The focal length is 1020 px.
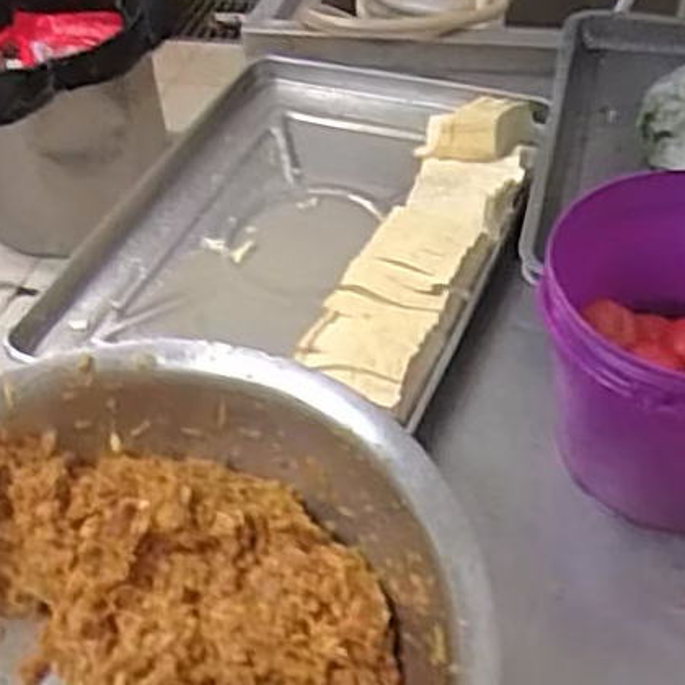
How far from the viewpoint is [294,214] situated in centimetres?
112.1

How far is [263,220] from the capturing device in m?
1.117

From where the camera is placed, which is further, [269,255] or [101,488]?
[269,255]

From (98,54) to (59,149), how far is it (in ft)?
0.787

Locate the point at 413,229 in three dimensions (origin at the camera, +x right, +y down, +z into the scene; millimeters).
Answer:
(73, -116, 1040)

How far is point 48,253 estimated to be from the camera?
2147mm

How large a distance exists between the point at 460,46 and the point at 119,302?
57.9 cm

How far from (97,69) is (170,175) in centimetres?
79.4

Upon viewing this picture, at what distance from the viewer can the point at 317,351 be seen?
0.933m

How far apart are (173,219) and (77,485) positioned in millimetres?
432

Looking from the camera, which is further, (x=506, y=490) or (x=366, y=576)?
(x=506, y=490)

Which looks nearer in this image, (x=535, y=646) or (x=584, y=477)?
(x=535, y=646)

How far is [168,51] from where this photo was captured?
258.9 cm

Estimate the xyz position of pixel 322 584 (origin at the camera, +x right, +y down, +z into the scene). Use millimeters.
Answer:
(-15, 169, 736)

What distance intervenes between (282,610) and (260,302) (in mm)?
379

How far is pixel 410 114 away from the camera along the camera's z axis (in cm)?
122.6

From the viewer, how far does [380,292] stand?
96.8 cm

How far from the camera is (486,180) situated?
1.074 meters

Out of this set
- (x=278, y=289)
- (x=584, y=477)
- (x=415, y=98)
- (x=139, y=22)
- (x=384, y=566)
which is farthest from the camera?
(x=139, y=22)

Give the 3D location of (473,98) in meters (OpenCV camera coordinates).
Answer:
(0.156, -0.290, 1.195)

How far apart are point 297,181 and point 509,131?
25.1cm

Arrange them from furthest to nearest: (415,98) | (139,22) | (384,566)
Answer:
1. (139,22)
2. (415,98)
3. (384,566)

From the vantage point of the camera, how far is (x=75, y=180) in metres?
2.024
